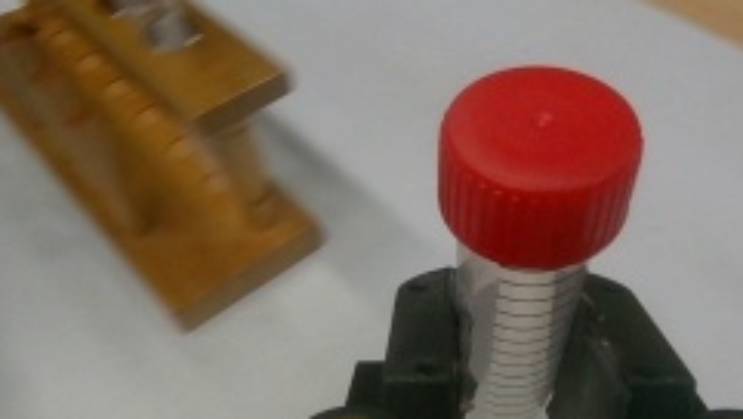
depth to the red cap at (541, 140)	5.6 cm.
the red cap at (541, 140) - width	1.6 cm.
